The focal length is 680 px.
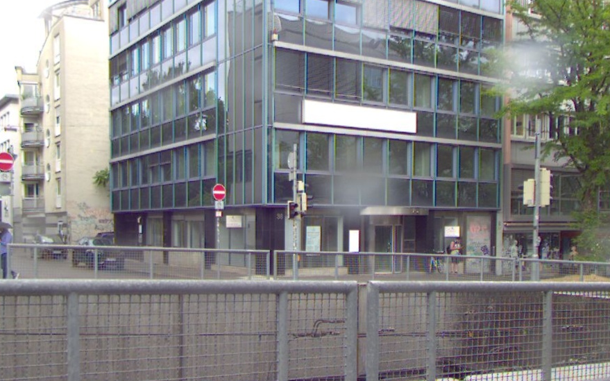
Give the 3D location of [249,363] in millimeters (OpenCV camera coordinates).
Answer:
(-1033, 3091, 12448)

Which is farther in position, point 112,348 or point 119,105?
point 119,105

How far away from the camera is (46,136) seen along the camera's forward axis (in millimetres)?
55121

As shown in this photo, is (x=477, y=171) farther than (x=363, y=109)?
Yes

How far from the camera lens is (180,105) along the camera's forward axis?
3285 centimetres

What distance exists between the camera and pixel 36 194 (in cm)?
5640

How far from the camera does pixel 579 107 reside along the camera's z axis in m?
33.0

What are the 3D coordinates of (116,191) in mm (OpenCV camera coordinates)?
(-11405, -4, 40623)

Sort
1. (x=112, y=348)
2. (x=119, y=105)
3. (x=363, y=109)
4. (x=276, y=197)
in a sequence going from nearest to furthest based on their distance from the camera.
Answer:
1. (x=112, y=348)
2. (x=276, y=197)
3. (x=363, y=109)
4. (x=119, y=105)

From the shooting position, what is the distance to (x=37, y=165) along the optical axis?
185ft

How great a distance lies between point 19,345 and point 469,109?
28.8 meters

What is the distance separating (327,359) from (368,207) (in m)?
17.4

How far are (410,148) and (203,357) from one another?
878 inches

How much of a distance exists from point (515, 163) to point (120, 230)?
23.3 m

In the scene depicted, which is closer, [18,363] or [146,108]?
[18,363]

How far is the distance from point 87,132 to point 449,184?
30459mm

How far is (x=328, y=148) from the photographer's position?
29.5 meters

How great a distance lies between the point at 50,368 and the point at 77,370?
0.45 m

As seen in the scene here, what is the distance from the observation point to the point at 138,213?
3857 centimetres

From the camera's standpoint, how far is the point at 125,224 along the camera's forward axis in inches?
1662

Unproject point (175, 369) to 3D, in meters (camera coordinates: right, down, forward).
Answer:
(-2.24, 2.96, 11.43)

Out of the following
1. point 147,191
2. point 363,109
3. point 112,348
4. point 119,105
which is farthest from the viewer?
point 119,105

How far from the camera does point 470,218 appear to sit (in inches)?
1403
